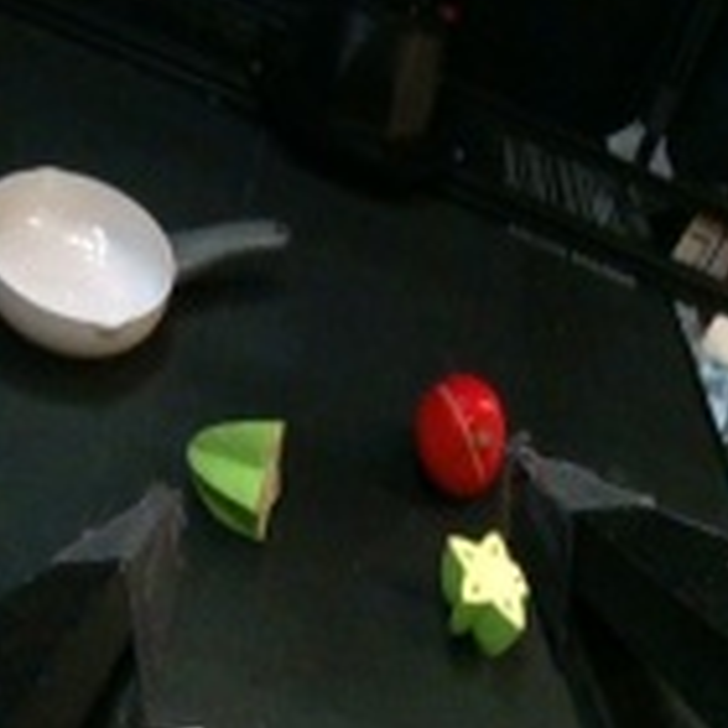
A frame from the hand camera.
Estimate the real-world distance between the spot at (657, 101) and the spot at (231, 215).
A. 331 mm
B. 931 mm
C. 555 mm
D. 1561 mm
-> C
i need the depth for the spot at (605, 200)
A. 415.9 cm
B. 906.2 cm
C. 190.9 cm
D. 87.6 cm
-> D
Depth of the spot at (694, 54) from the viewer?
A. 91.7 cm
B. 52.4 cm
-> A
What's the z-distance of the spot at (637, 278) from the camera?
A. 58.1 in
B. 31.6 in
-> B
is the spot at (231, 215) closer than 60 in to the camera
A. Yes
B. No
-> A
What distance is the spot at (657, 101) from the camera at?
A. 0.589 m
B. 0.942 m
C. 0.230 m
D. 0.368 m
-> B
